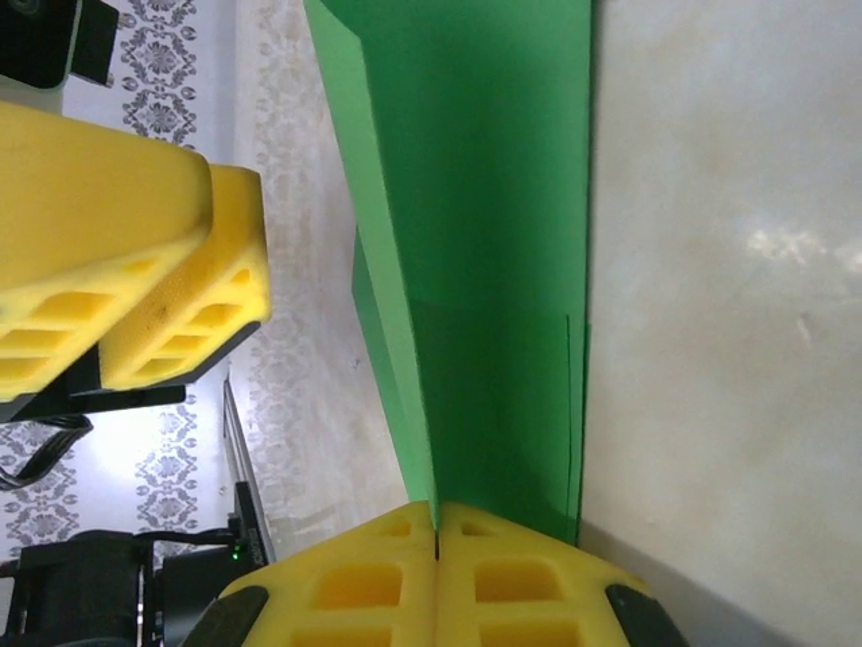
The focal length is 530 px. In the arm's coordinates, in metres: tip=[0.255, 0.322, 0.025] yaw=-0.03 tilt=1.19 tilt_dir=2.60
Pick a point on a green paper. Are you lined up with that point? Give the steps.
Green paper: at (459, 97)
Spot straight below the gripper: (508, 517)
Gap right in the image ~ 0.017 m (measured parallel to the ground, though from here the point appears left of the landing spot)
Gap up in the image ~ 0.070 m
Image right, in the arm's axes = (cos(yaw), sin(yaw)) = (cos(-0.03), sin(-0.03)) = (1.000, -0.030)
Image up, in the arm's axes = (-sin(yaw), cos(yaw)) = (0.030, 1.000)
Move = gap right * image right + gap up * image up = 0.017 * (1.000, -0.030) + 0.070 * (0.030, 1.000) = (0.019, 0.069) m
New position = tip + move = (0.255, 0.322) + (0.019, 0.069) = (0.274, 0.391) m
Distance to move = sqrt(0.019**2 + 0.069**2) = 0.072 m
Lined up (within 0.02 m)? 0.072 >= 0.02, so no
